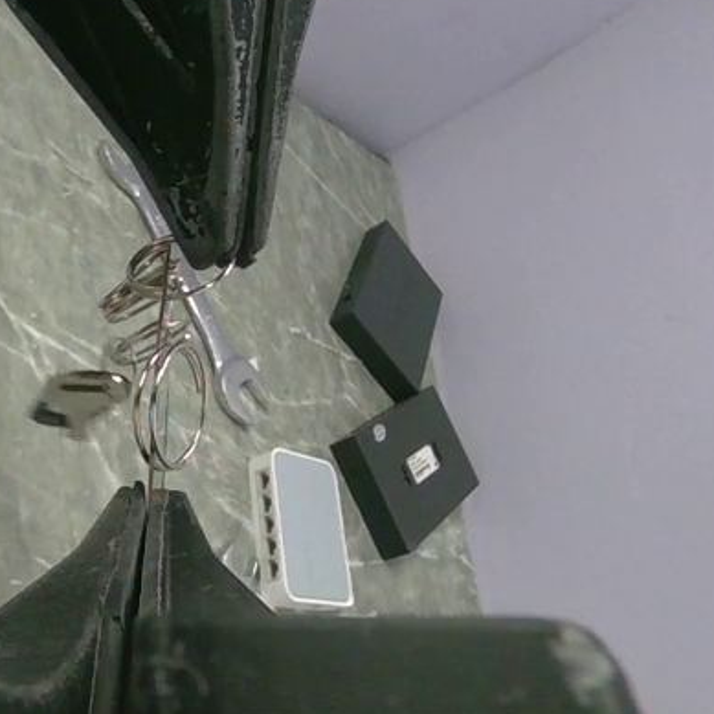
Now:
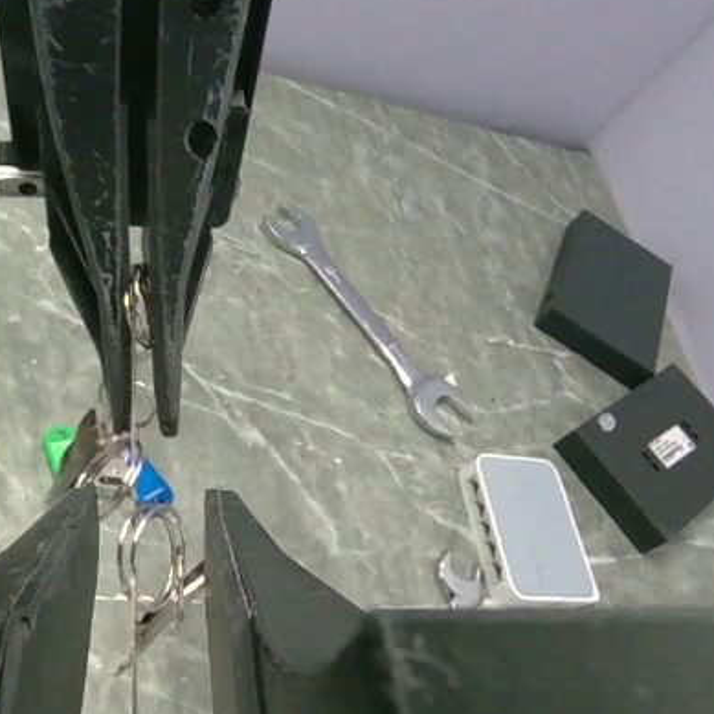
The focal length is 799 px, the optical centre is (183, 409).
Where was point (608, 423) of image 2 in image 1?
[380, 433]
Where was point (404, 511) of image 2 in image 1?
[195, 495]
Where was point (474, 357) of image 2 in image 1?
[276, 344]
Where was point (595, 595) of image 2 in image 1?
[350, 600]
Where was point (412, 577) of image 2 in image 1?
hidden
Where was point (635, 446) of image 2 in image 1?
[397, 459]
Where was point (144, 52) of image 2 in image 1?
moved
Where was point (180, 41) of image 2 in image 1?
moved
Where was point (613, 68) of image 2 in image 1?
[434, 92]
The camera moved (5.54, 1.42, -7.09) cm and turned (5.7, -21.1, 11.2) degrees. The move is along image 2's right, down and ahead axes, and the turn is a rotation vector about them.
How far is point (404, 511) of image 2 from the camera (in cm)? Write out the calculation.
Same point in image 1: (195, 495)
Lens distortion: small
With the camera's turn undone = (195, 495) rotated by (-5.7, 21.1, -11.2) degrees = (534, 552)
Shift in x = 534 − 404 = 130 px
Pixels from centre = 534 − 183 = 351 px
Depth = (focal length × move right − pixels from centre × move ahead) / shift = (799 × 5.54 − 351 × (-7.09)) / 130 = (4426.46 − (-2488.59)) / 130 = 6915.05 / 130 = 53.2 cm
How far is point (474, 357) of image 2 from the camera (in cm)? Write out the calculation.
Same point in image 1: (276, 344)
Lens distortion: small
With the camera's turn undone = (276, 344) rotated by (-5.7, 21.1, -11.2) degrees = (591, 371)
Shift in x = 591 − 474 = 117 px
Pixels from centre = 591 − 183 = 408 px
Depth = (focal length × move right − pixels from centre × move ahead) / shift = (799 × 5.54 − 408 × (-7.09)) / 117 = (4426.46 − (-2892.72)) / 117 = 7319.18 / 117 = 62.6 cm
